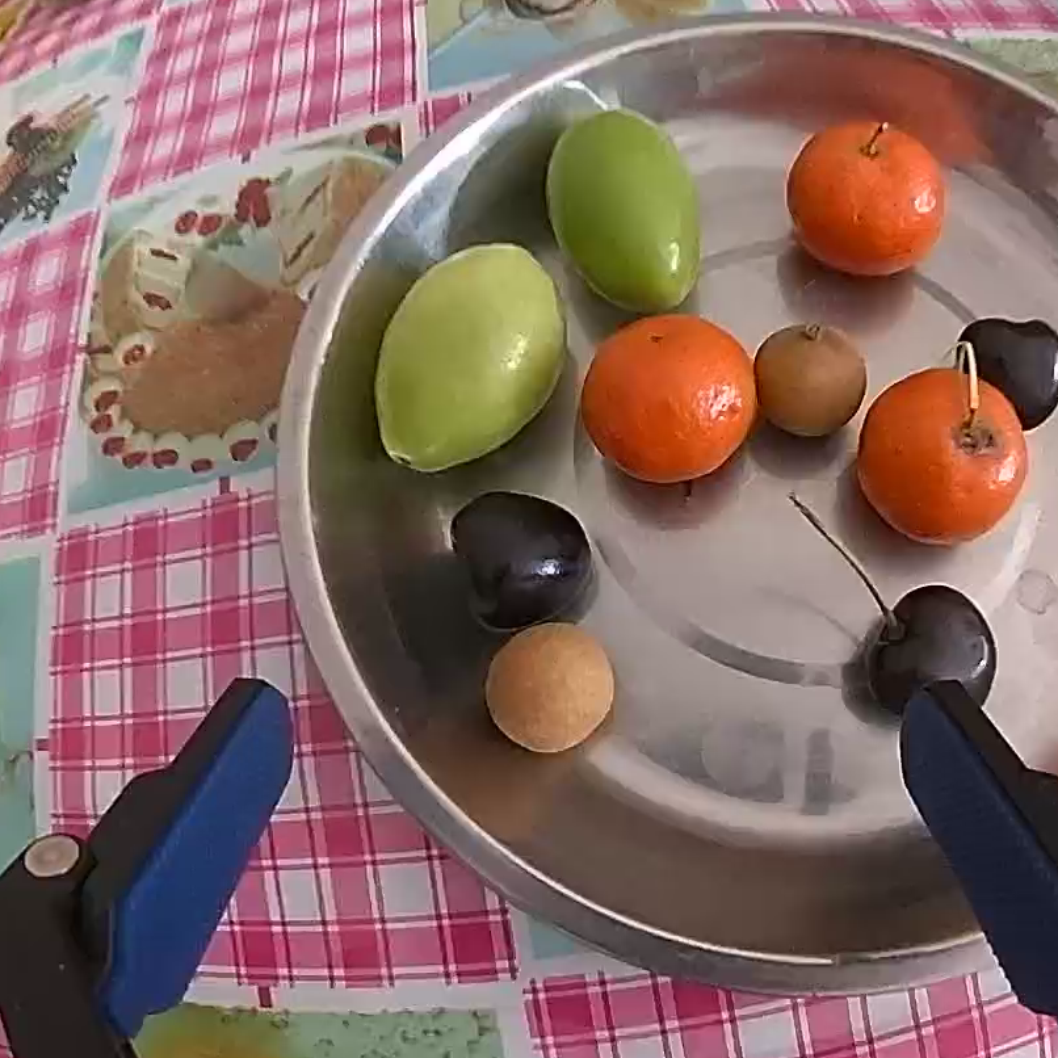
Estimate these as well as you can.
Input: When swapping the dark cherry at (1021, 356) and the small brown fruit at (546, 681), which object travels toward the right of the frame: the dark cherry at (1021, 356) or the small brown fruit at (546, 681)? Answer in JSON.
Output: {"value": "the small brown fruit"}
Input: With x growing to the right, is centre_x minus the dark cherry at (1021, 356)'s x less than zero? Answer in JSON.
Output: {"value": "yes"}
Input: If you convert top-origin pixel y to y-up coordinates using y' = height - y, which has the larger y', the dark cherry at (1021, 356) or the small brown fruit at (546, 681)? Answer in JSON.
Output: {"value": "the dark cherry"}
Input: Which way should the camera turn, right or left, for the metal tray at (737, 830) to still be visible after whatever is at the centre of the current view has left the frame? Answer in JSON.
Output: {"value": "right"}
